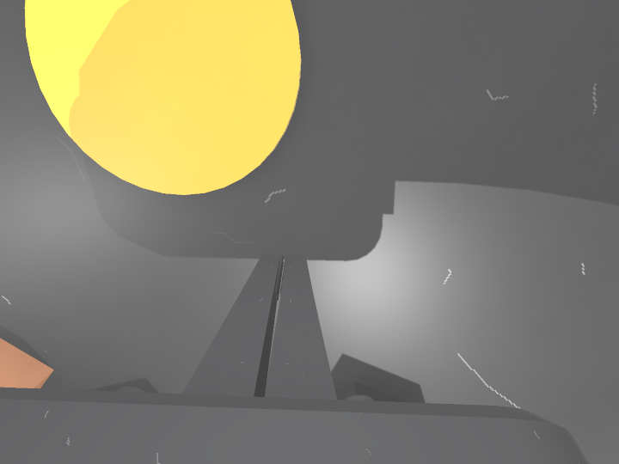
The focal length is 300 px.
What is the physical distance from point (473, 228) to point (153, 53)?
12.9 cm

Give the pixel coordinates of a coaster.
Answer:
(168, 84)

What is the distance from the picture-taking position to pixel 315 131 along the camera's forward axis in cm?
10.7

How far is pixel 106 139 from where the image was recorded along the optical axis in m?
0.11

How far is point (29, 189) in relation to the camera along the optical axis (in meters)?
0.12

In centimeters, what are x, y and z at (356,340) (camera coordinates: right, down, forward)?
(2.1, 4.9, 13.5)

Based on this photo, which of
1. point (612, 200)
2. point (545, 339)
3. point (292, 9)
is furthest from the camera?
point (545, 339)

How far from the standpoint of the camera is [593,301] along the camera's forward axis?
12.5 cm

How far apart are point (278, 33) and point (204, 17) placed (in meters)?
0.02

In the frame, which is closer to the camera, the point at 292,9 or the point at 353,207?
the point at 292,9

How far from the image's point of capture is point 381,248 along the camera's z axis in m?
0.12

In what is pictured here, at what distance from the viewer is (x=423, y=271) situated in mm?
123

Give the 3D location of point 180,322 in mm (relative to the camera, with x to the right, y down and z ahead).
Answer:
(-58, 41, 134)

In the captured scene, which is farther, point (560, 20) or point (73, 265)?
point (73, 265)

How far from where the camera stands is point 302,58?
0.10 metres

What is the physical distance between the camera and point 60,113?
0.339ft

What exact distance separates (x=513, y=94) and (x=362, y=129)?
0.05 meters
